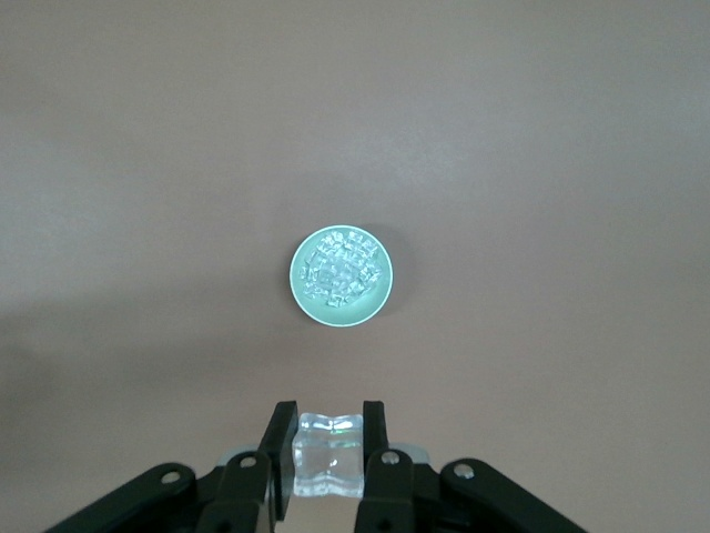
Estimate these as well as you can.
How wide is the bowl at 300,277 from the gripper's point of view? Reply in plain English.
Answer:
Around 13.7cm across.
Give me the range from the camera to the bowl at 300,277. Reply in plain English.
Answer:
Close to 57.7cm.
